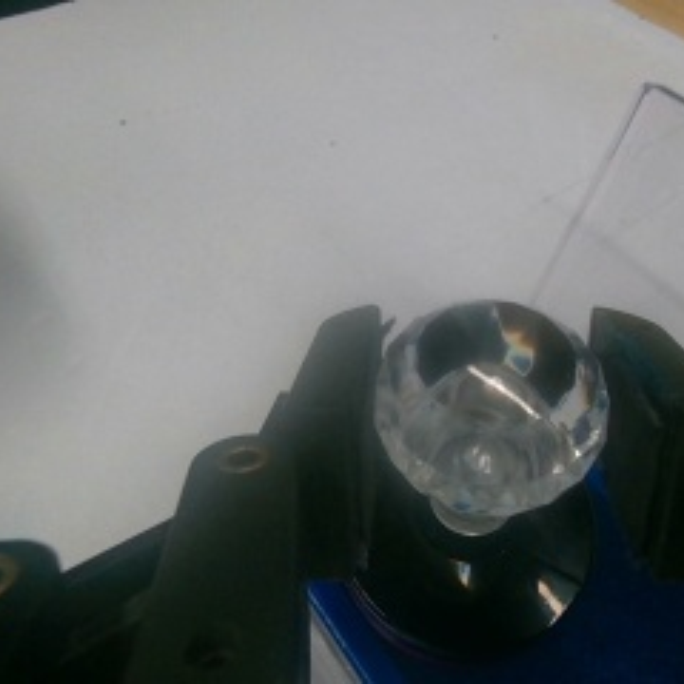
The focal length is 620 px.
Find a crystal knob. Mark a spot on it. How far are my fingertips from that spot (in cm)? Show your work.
Where the fingertips would meet: at (483, 389), depth ≈ 11.2 cm
Crystal knob: at (491, 394), depth ≈ 8.5 cm
Forward = object depth - fingertip depth = 8.5 - 11.2 = -2.7 cm
Right of the fingertips ≈ -0.1 cm
Down from the fingertips ≈ -0.1 cm
Total distance = √(forward² + right² + down²) = √((-2.7)² + (-0.1)² + (-0.1)²) = 2.7 cm
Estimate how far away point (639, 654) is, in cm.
13.8
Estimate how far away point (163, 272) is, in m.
0.22
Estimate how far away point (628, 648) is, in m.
0.14
